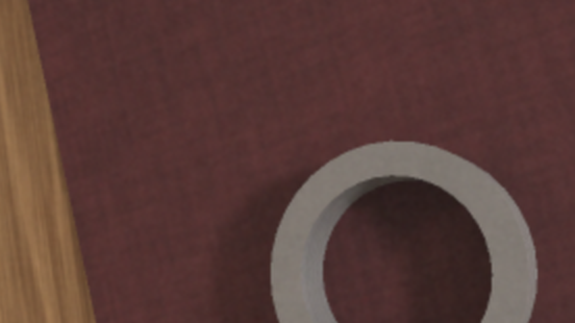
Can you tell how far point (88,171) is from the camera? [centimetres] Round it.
That's 40 cm.

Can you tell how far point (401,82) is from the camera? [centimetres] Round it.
That's 34 cm.

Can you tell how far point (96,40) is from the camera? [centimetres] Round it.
That's 41 cm.

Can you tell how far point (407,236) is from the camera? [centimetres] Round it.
That's 34 cm.

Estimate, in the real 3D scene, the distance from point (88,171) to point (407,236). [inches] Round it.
About 6 in.

